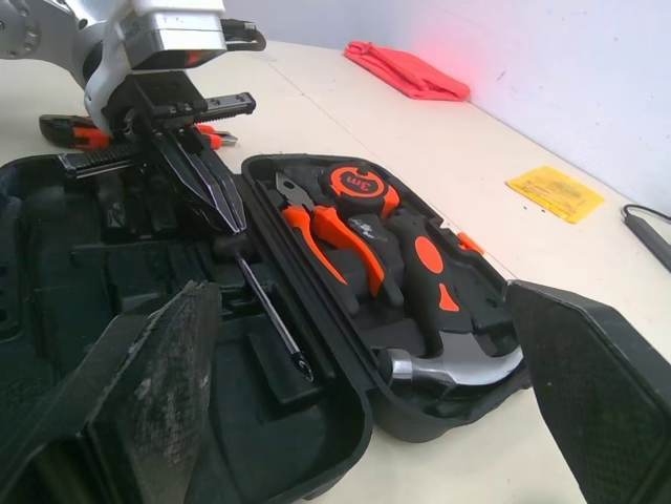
Quick one: depth of the spot at (x=628, y=332)?
Answer:
2.6 in
Quick one: depth of the spot at (x=152, y=89)?
Answer:
8.8 in
Quick one: depth of the spot at (x=272, y=421)?
Answer:
6.9 in
